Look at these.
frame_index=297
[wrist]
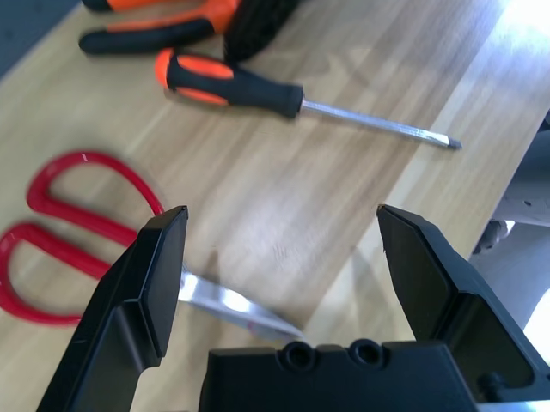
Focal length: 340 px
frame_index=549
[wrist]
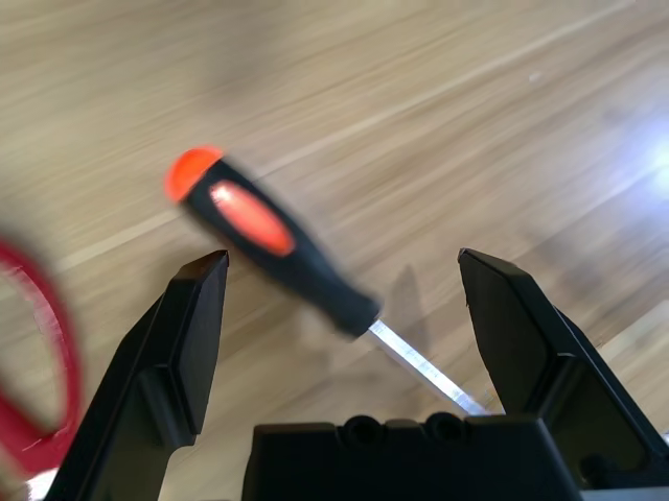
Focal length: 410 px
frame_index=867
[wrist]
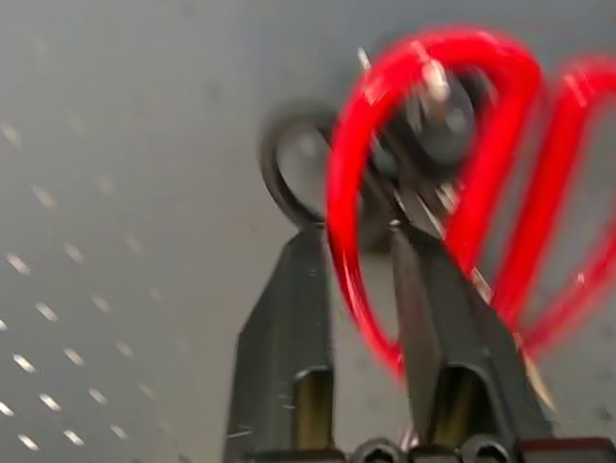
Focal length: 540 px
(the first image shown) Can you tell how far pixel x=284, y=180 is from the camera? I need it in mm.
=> approximately 200 millimeters
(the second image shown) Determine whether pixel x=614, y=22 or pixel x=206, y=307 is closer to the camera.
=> pixel x=206, y=307
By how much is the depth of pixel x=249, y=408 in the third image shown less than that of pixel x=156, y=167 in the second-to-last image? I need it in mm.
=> 77 millimeters
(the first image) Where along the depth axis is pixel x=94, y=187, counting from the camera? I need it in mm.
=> approximately 204 millimeters
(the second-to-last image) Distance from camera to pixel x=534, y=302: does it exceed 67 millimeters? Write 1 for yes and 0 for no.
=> 1
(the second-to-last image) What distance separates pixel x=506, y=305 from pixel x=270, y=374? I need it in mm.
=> approximately 89 millimeters
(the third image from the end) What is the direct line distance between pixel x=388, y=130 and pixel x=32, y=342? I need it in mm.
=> approximately 232 millimeters
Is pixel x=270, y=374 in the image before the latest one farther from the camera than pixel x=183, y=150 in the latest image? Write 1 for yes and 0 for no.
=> 0
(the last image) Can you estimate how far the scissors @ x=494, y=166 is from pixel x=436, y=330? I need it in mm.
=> approximately 55 millimeters
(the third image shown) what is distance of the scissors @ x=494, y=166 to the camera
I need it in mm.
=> approximately 128 millimeters
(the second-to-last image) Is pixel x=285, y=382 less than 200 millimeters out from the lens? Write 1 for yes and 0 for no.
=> 1
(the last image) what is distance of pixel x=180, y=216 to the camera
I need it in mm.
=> approximately 226 millimeters
